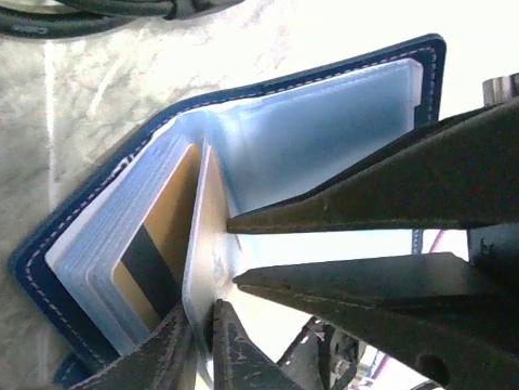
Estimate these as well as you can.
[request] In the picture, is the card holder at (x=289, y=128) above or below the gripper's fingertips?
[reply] above
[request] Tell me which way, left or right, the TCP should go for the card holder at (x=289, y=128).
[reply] right
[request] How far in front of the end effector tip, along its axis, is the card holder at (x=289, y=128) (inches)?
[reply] 1.8 inches
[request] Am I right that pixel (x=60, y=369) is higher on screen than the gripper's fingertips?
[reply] no
